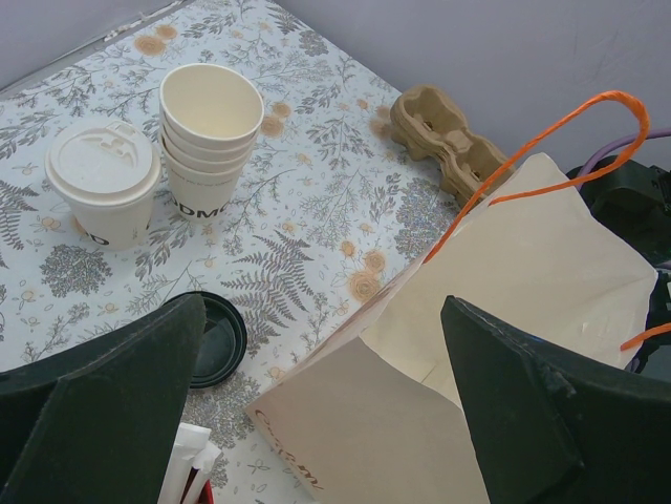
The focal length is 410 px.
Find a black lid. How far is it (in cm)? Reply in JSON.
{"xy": [224, 338], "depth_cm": 41.1}
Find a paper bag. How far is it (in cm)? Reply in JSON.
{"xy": [364, 419], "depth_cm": 22.7}
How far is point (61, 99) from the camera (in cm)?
49.0
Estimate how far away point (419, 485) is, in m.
0.23
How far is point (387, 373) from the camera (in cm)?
18.3
